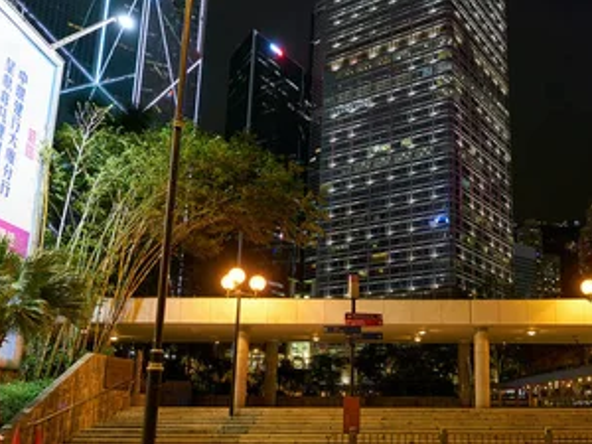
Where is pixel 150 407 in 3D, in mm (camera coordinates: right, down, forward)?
(-2505, 3312, 11688)

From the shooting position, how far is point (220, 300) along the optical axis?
27.2 meters

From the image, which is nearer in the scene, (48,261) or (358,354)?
(48,261)

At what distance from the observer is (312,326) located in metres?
27.2

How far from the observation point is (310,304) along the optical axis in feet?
87.9

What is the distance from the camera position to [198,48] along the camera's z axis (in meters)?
42.0

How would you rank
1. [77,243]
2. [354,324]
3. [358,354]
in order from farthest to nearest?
[358,354], [77,243], [354,324]

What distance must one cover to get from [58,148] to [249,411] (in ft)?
39.9

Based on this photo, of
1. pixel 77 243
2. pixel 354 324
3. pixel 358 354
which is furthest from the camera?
pixel 358 354

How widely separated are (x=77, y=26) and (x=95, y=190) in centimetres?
2413

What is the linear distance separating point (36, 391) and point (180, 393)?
45.4 ft

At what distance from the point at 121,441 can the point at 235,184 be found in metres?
10.4

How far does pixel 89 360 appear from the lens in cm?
2105

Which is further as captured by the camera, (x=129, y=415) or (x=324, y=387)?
(x=324, y=387)

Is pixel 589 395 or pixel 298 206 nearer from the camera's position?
pixel 298 206

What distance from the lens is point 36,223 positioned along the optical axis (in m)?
23.0

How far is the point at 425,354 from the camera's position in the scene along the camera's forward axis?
59664 millimetres

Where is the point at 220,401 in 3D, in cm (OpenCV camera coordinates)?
(-385, 948, 3401)

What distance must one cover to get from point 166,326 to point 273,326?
4923 mm

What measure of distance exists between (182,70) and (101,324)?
1426cm

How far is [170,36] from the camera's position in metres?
50.6

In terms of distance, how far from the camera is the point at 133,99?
42.5 metres

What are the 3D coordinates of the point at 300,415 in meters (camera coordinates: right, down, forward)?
(0.21, 6.63, 21.63)
